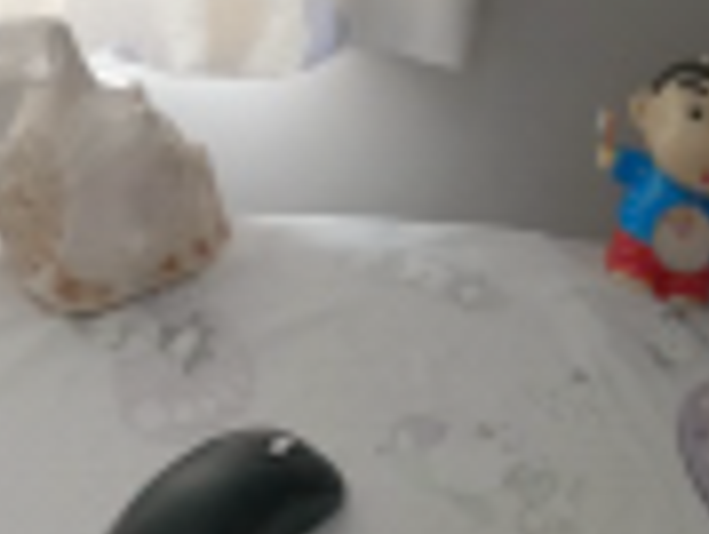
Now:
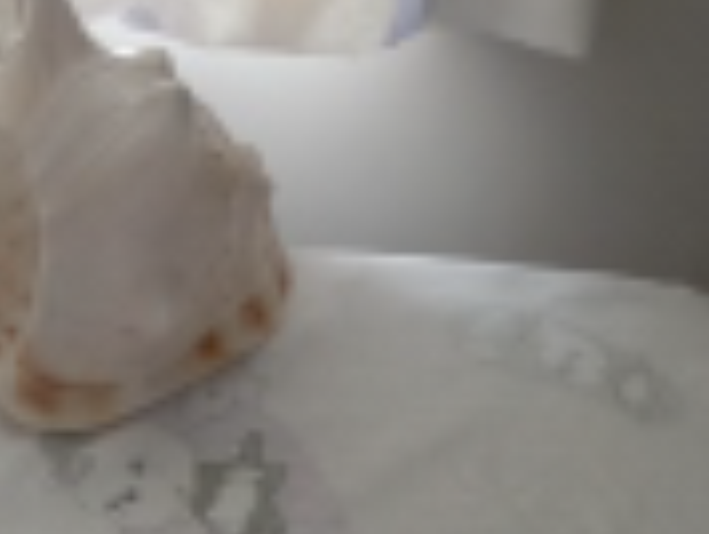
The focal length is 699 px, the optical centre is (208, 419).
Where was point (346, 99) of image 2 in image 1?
[282, 108]
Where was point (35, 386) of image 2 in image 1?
[64, 285]
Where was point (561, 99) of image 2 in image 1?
[454, 99]
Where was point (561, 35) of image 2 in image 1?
[443, 52]
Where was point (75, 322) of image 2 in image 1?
[89, 246]
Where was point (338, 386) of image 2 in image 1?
[253, 290]
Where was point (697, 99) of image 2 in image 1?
[574, 90]
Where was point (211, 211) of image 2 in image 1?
[169, 181]
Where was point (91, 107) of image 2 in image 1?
[98, 121]
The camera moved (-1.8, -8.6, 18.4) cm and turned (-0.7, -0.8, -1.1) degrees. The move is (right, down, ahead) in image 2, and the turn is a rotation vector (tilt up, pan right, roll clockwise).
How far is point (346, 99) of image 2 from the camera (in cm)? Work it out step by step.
Match in image 1: (282, 108)
Lens distortion: too large to triangulate
Depth ≈ 57.6 cm
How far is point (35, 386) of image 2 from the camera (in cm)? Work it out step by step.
Match in image 1: (64, 285)
Lens distortion: small
Corrected for the turn = (64, 285) rotated by (0.7, 0.8, 1.1) degrees = (76, 274)
Disparity in y = 274 - 386 = -112 px
Pixels from centre = 274 - 419 = -145 px
Depth = (focal length × move down - pixels from centre × move ahead) / disparity = (699 × (-8.6) - (-145) × 18.4) / (-112) = (-6011.4 - (-2668)) / (-112) = -3343.4 / (-112) = 29.9 cm
